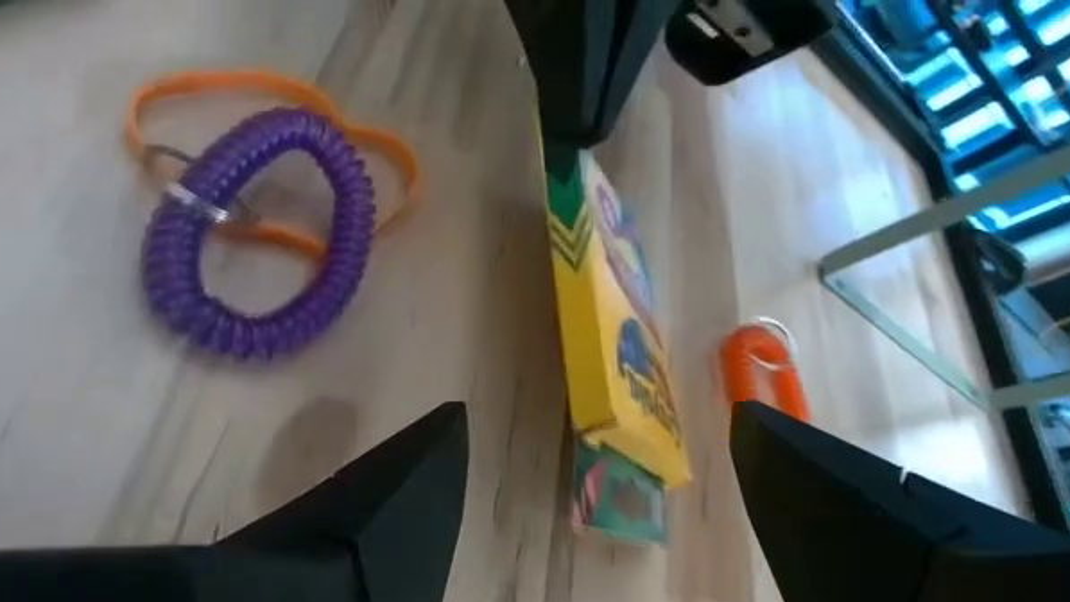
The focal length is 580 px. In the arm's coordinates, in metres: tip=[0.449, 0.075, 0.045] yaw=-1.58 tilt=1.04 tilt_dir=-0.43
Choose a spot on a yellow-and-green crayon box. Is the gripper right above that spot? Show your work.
Yellow-and-green crayon box: at (622, 409)
Going straight down, the gripper lands at: (574, 435)
Gap right in the image ≈ 0.011 m
Gap up in the image ≈ 0.007 m
Image right, in the arm's axes = (cos(yaw), sin(yaw)) = (cos(-1.58), sin(-1.58)) = (-0.009, -1.000)
Image up, in the arm's axes = (-sin(yaw), cos(yaw)) = (1.000, -0.009)
Move = gap right × image right + gap up × image up = 0.011 × (-0.009, -1.000) + 0.007 × (1.000, -0.009) = (0.007, -0.011) m
New position = tip + move = (0.449, 0.075) + (0.007, -0.011) = (0.456, 0.064) m
Distance to move = √(0.007² + (-0.011)²) = 0.013 m
Lined up (within 0.02 m)? 0.013 < 0.02, so yes
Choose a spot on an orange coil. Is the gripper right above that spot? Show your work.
Orange coil: at (753, 350)
Going straight down, the gripper lands at: (574, 435)
Gap right in the image ≈ 0.120 m
Gap up in the image ≈ 0.073 m
Image right, in the arm's axes = (cos(yaw), sin(yaw)) = (cos(-1.58), sin(-1.58)) = (-0.009, -1.000)
Image up, in the arm's axes = (-sin(yaw), cos(yaw)) = (1.000, -0.009)
Move = gap right × image right + gap up × image up = 0.120 × (-0.009, -1.000) + 0.073 × (1.000, -0.009) = (0.072, -0.121) m
New position = tip + move = (0.449, 0.075) + (0.072, -0.121) = (0.521, -0.046) m
Distance to move = √(0.072² + (-0.121)²) = 0.141 m
Lined up (within 0.02 m)? 0.141 ≥ 0.02, so no
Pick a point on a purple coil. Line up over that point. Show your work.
Purple coil: at (235, 334)
Going straight down, the gripper lands at: (574, 435)
Gap right in the image ≈ -0.063 m
Gap up in the image ≈ 0.016 m
Image right, in the arm's axes = (cos(yaw), sin(yaw)) = (cos(-1.58), sin(-1.58)) = (-0.009, -1.000)
Image up, in the arm's axes = (-sin(yaw), cos(yaw)) = (1.000, -0.009)
Move = gap right × image right + gap up × image up = -0.063 × (-0.009, -1.000) + 0.016 × (1.000, -0.009) = (0.017, 0.063) m
New position = tip + move = (0.449, 0.075) + (0.017, 0.063) = (0.466, 0.138) m
Distance to move = √(0.017² + 0.063²) = 0.065 m
Lined up already (within 0.02 m)? 0.065 ≥ 0.02, so no
